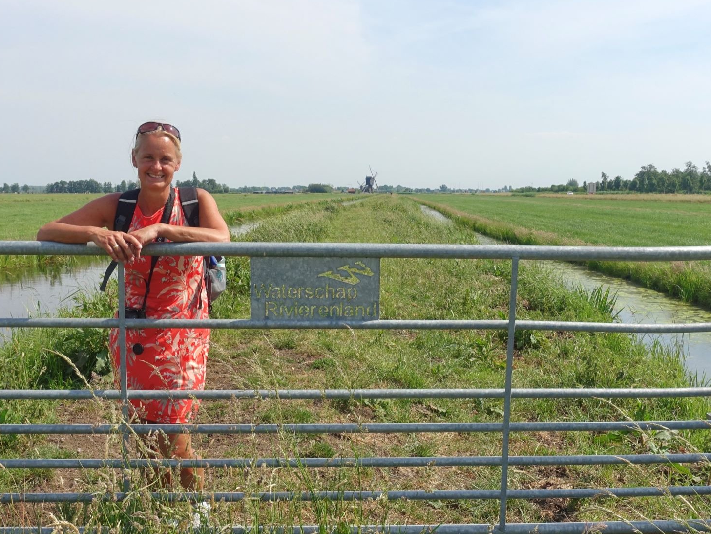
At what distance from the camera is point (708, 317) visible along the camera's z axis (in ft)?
42.0

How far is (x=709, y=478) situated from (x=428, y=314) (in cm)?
633

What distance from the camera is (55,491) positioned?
175 inches

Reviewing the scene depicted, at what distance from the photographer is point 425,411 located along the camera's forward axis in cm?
614

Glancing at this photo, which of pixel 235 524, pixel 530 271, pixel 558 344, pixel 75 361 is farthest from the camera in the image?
pixel 530 271

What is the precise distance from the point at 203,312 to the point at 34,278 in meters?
17.6

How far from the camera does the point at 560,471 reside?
4916 millimetres

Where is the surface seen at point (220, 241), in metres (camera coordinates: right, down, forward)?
(-0.59, -0.11, 2.90)

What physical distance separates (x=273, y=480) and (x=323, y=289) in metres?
0.86

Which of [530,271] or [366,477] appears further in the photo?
[530,271]

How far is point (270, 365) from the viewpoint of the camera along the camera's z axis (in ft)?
22.3

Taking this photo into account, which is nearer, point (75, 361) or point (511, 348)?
point (511, 348)

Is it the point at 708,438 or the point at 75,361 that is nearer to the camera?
the point at 708,438

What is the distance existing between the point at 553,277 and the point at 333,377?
368 inches

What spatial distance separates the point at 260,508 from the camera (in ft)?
9.25

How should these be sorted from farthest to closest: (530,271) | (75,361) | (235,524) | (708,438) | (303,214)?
(303,214) > (530,271) > (75,361) > (708,438) > (235,524)

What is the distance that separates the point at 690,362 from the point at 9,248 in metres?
9.25

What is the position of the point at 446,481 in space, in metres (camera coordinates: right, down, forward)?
(0.60, 1.43, 4.45)

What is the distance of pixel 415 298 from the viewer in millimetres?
11611

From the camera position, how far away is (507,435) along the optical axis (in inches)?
108

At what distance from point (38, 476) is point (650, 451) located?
4324 millimetres

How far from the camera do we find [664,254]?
2709 mm

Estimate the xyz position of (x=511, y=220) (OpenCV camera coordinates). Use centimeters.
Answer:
(1069, -318, 4603)
